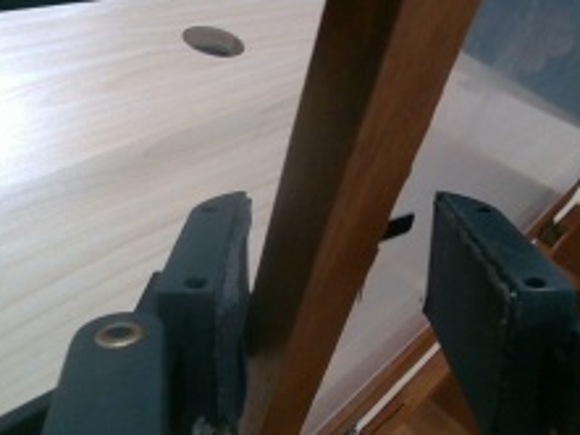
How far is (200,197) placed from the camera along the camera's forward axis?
1.016ft

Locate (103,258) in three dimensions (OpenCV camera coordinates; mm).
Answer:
(-86, 19, 262)

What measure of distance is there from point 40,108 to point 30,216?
0.09 metres

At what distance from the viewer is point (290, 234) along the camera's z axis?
3.01 inches

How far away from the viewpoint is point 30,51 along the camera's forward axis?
370 millimetres

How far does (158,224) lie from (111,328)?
221 mm

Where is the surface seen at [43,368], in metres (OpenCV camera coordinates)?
(-0.093, 0.057, 0.216)

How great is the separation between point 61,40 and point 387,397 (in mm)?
330

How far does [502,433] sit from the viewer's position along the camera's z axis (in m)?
0.08

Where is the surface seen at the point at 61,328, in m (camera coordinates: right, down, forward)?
(-0.092, 0.045, 0.230)

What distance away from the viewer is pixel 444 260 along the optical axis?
9.4cm

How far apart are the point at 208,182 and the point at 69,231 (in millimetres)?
83

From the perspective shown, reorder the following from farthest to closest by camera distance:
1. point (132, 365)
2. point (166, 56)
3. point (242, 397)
point (166, 56) → point (242, 397) → point (132, 365)

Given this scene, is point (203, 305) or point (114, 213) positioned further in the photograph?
point (114, 213)

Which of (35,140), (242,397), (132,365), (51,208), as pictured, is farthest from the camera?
(35,140)

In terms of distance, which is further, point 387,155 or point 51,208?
point 51,208

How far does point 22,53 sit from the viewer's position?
36.6cm

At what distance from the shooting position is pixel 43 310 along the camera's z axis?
23.4cm

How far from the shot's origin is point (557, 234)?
0.938ft

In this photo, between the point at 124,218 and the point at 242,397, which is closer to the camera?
the point at 242,397

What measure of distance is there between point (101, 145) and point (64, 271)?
94 mm

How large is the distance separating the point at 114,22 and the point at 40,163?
178mm

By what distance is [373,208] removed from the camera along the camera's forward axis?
0.08 m
